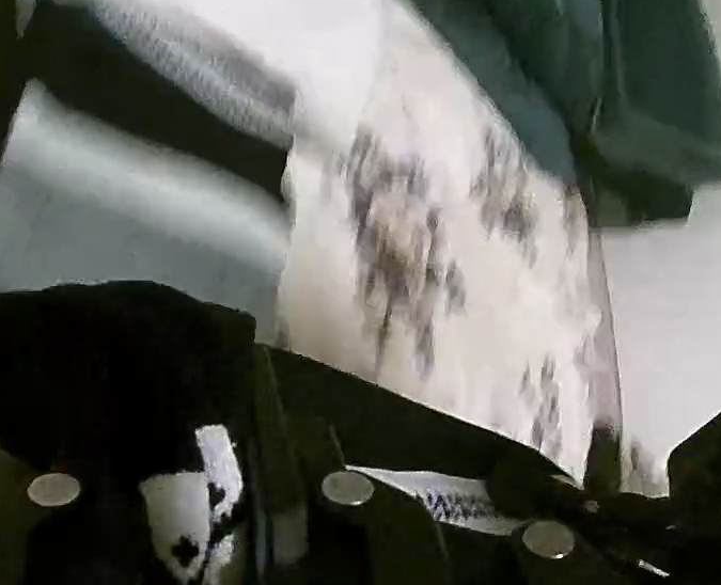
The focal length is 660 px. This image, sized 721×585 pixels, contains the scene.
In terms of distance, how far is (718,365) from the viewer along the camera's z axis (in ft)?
3.321

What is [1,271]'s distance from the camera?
0.223 meters

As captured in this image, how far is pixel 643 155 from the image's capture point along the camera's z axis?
2.981 feet

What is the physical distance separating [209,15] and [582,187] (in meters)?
0.803

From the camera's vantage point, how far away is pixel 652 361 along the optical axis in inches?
42.64

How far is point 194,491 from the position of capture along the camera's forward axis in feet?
0.255

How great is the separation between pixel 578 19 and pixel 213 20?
2.045ft

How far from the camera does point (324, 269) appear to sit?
1.475 feet

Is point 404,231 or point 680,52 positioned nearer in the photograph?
point 404,231

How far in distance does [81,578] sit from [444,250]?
1.883 ft

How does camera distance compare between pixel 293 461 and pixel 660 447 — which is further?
pixel 660 447

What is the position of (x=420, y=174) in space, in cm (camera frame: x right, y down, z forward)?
(5.9, -11.0, 61.7)

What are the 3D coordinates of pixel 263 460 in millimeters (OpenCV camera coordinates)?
(-12, 23, 86)

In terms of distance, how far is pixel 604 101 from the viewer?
2.824 ft

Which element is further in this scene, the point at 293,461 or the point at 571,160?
the point at 571,160

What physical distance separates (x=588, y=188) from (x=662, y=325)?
0.292 metres

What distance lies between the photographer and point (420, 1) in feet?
2.312

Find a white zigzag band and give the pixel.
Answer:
(198, 491)
